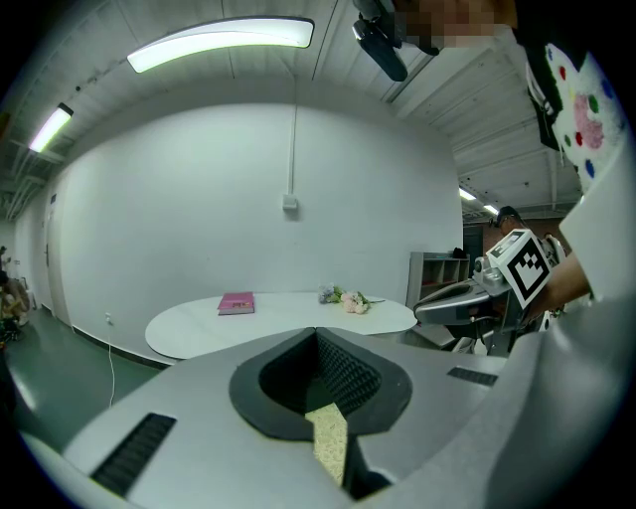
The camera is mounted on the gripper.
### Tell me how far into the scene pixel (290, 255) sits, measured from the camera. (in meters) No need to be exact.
0.93 m

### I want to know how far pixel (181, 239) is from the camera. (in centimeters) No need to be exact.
76 cm

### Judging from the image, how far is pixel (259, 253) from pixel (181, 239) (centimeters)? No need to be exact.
54 cm

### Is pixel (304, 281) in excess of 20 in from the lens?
yes

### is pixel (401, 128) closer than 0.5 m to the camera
no

